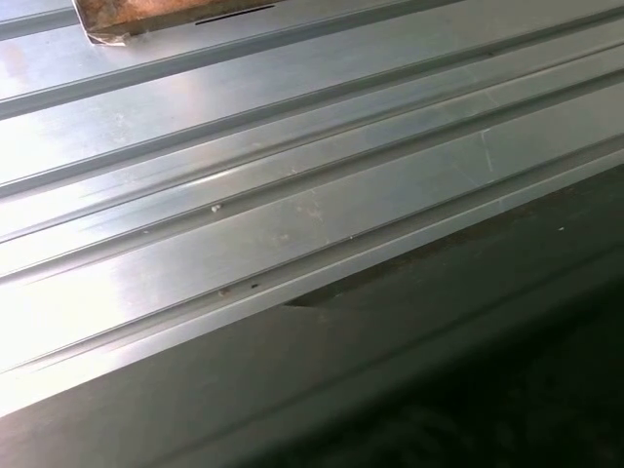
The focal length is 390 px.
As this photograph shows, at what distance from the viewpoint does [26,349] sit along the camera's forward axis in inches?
6.91

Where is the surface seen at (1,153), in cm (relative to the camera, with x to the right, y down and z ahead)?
(-14.5, -3.9, 17.8)

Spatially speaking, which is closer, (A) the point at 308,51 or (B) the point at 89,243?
(B) the point at 89,243

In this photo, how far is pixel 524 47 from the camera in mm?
241

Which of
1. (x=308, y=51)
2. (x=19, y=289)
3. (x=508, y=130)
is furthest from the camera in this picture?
(x=508, y=130)

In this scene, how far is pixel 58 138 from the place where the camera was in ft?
0.602

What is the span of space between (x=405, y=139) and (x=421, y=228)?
51 millimetres

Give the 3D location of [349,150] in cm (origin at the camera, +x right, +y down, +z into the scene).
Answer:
(2.0, -4.7, 21.0)

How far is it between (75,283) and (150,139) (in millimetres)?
77

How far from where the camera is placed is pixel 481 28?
234 millimetres

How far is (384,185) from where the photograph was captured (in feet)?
0.706

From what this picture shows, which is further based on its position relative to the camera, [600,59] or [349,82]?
[600,59]

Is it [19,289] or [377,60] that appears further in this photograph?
[377,60]

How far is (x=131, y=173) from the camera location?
188mm

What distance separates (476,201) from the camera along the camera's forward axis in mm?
225

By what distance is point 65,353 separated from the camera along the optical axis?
0.586ft

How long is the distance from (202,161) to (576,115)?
0.765 feet

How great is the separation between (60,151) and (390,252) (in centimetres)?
17.2

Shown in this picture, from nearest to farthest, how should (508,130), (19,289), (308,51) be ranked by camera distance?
(19,289), (308,51), (508,130)

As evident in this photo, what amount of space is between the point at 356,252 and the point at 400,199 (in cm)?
3.9

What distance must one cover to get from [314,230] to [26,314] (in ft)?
0.464

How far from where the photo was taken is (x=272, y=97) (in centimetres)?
20.5

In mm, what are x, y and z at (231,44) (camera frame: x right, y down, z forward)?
(-43, -103, 205)
